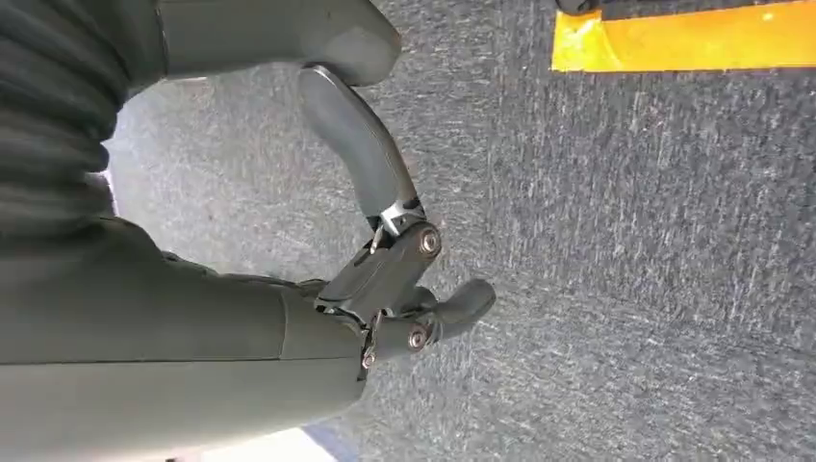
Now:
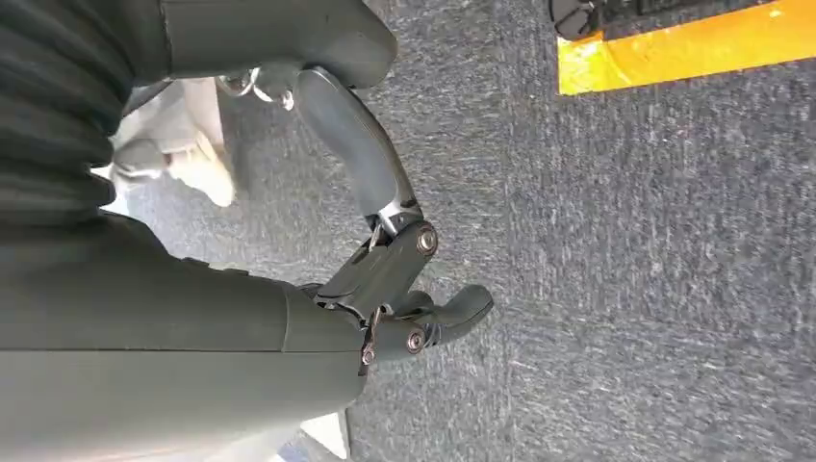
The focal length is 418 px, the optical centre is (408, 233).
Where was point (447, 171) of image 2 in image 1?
[433, 133]
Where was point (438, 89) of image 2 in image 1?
[432, 46]
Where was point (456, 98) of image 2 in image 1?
[449, 59]
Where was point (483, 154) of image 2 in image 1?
[470, 120]
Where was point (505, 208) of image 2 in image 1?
[486, 176]
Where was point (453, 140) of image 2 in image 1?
[442, 101]
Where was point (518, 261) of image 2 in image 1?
[492, 228]
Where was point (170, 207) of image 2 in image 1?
[147, 134]
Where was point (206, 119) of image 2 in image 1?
hidden
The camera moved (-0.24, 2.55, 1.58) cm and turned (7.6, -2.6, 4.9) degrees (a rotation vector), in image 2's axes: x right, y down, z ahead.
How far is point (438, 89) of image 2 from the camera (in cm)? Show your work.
Same point in image 1: (432, 46)
Lens distortion: small
Without the rotation = (432, 46) rotated by (-7.6, 2.6, -4.9) degrees = (436, 107)
Shift in y = 107 − 89 = 18 px
Pixels from centre = 107 − 233 = -126 px
Depth = (focal length × move down − pixels from centre × move ahead) ÷ shift = (418 × 2.55 − (-126) × 1.58) ÷ 18 = (1065.9 − (-199.08)) ÷ 18 = 1264.98 ÷ 18 = 70.3 cm
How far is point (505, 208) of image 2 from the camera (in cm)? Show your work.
Same point in image 1: (486, 176)
Lens distortion: small
Without the rotation = (486, 176) rotated by (-7.6, 2.6, -4.9) degrees = (502, 224)
Shift in y = 224 − 208 = 16 px
Pixels from centre = 224 − 233 = -9 px
Depth = (focal length × move down − pixels from centre × move ahead) ÷ shift = (418 × 2.55 − (-9) × 1.58) ÷ 16 = (1065.9 − (-14.22)) ÷ 16 = 1080.12 ÷ 16 = 67.5 cm
